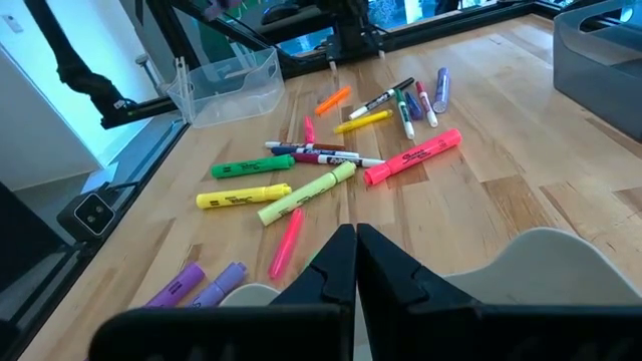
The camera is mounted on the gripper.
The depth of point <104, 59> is 292.9 centimetres.
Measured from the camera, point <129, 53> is 318.0 centimetres away.
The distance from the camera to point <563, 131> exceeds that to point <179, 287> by 4.5 centimetres.
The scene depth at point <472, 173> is 32.9 centimetres.
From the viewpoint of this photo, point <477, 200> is 29.9 centimetres away.
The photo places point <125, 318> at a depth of 3.4 centimetres.
